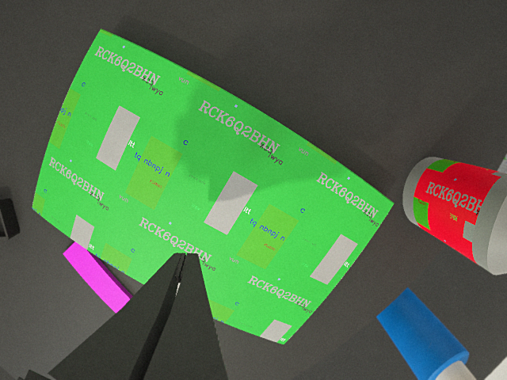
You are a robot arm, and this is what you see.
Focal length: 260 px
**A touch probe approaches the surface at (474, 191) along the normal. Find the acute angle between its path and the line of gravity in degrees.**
90 deg

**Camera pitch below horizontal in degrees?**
76 deg

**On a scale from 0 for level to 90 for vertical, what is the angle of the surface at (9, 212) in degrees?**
90 deg

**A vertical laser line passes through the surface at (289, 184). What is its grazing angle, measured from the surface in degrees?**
90 deg

